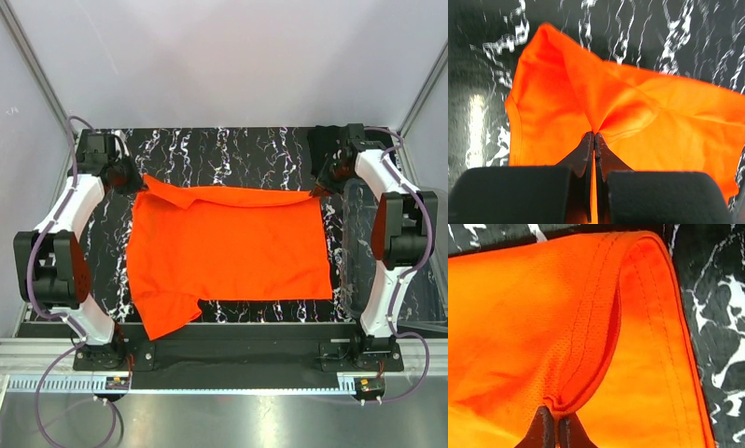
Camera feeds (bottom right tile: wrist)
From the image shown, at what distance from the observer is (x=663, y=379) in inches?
8.02

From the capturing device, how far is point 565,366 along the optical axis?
0.149 metres

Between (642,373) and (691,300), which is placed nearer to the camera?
(691,300)

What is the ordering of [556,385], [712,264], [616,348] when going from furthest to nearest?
[616,348], [712,264], [556,385]

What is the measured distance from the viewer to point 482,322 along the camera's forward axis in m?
0.203

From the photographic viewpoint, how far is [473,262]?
204 mm

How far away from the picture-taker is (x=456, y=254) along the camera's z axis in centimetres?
21.3

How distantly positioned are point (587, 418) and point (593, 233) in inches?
4.40

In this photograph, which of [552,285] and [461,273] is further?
[461,273]

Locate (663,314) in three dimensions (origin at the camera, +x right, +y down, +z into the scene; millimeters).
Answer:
(31, -10, 186)

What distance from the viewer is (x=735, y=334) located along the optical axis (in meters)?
0.183

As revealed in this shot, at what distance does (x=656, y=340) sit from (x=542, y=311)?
5.9 centimetres

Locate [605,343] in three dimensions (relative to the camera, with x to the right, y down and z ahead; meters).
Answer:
(0.003, 0.003, 0.150)

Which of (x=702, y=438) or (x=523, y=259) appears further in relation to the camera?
(x=702, y=438)

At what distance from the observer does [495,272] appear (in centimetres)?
19.4

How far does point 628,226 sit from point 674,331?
54mm

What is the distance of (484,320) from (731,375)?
0.131 meters

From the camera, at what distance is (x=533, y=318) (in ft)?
0.611

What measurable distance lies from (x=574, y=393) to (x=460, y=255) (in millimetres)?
118

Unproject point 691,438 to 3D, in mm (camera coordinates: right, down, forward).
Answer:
(53, 58, 216)

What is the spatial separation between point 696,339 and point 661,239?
0.052 m

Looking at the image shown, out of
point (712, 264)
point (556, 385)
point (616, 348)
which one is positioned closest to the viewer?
point (556, 385)

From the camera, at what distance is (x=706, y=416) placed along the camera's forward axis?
0.208m
